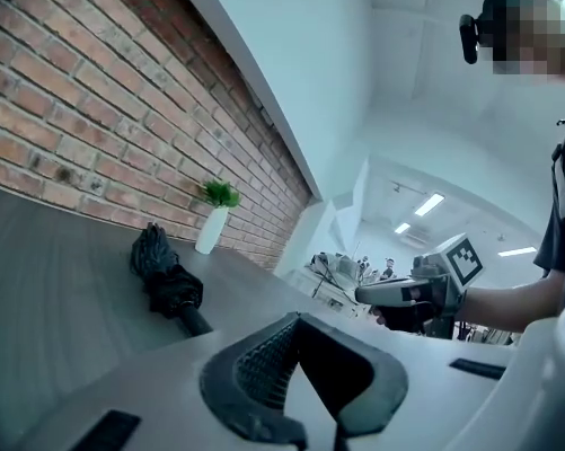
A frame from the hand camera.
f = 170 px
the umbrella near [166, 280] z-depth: 250 millimeters.
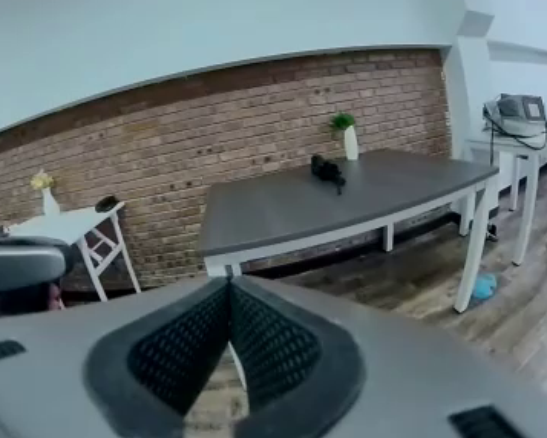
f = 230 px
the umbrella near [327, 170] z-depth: 1067 millimeters.
